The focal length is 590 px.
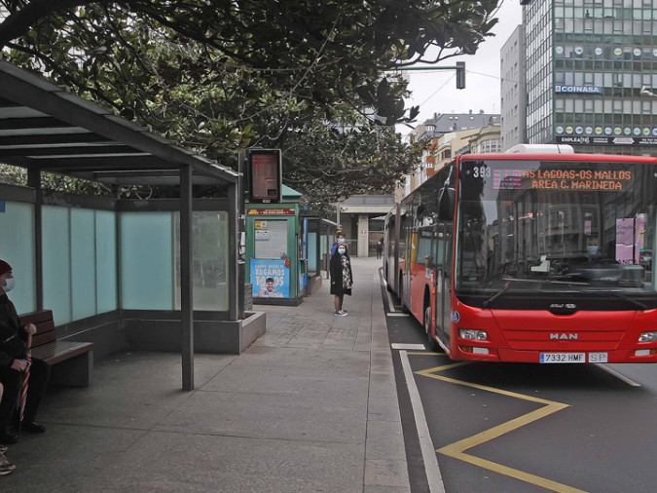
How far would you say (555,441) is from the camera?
5376 millimetres

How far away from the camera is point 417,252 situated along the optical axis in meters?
11.6

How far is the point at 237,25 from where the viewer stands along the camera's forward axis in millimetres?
6223

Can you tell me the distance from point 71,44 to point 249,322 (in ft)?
15.6

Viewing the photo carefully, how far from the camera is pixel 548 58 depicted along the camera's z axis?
238 feet

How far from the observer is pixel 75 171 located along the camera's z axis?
7015 millimetres

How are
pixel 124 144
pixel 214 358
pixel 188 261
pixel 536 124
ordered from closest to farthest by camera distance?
pixel 124 144, pixel 188 261, pixel 214 358, pixel 536 124

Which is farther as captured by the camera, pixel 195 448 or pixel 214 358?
pixel 214 358

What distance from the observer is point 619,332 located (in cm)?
689

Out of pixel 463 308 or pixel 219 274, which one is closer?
pixel 463 308

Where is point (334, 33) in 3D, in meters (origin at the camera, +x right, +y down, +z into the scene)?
(0.06, -2.18, 6.02)

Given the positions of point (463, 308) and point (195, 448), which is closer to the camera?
point (195, 448)

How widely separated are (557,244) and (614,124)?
7379cm

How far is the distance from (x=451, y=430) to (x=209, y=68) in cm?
536

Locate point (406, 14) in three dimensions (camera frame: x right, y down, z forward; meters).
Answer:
(0.70, -2.09, 5.33)

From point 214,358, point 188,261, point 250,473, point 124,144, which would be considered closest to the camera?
point 250,473

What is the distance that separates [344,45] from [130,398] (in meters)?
4.21

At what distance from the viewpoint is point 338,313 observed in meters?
13.5

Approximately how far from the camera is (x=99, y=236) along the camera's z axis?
790 centimetres

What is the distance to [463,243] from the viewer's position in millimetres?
7257

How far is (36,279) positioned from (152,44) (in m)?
4.28

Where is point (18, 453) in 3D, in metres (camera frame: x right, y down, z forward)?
(-2.37, 1.58, 4.38)

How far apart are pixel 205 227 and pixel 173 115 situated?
3.08 m
